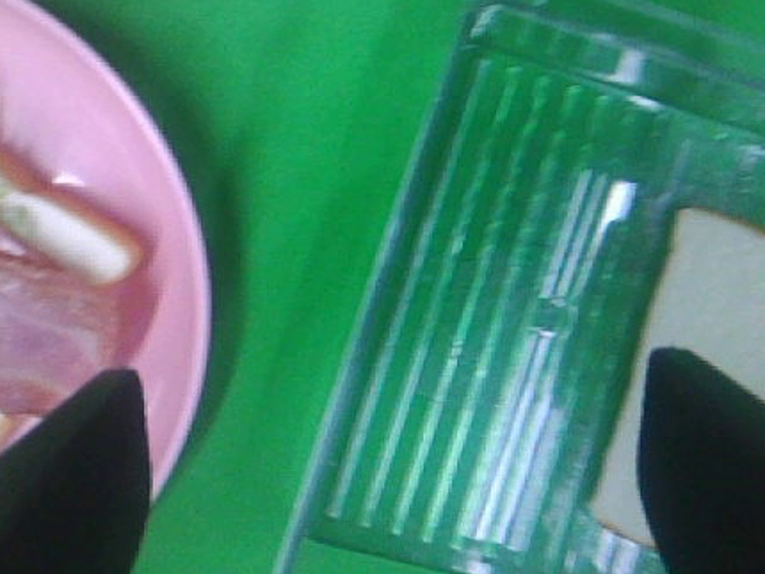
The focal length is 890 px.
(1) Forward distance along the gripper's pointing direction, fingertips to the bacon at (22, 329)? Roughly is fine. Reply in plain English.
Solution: Around 12 cm forward.
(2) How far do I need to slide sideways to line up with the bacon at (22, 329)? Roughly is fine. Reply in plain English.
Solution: Probably 10 cm to the left.
